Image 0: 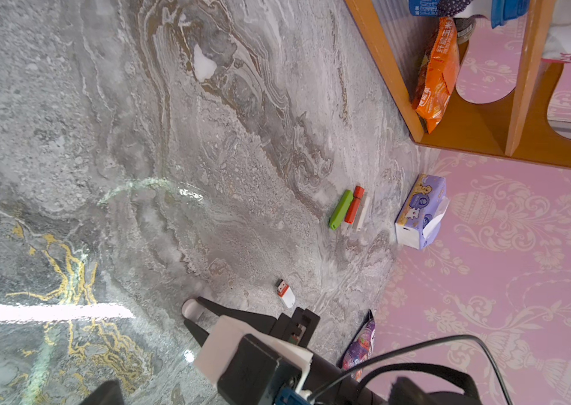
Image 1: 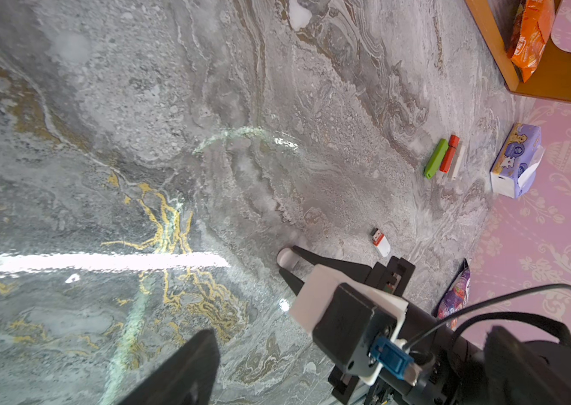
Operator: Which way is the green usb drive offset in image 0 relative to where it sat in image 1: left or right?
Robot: left
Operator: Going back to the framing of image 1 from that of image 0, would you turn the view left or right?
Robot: left
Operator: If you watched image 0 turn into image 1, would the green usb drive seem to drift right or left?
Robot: right
